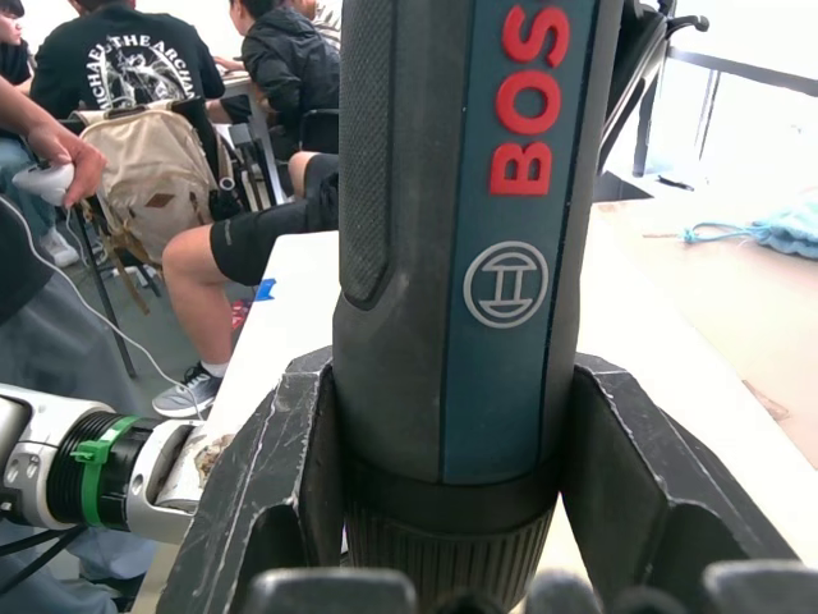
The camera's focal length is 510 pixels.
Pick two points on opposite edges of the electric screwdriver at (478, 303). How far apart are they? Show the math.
Real size ≈ 3.3 cm
Endpoints: (341, 299), (578, 306)
Size in the image = √((578 − 341)² + (306 − 299)²) = 237 px
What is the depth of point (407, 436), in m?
0.071
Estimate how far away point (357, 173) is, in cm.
6.6
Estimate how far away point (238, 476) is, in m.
0.061
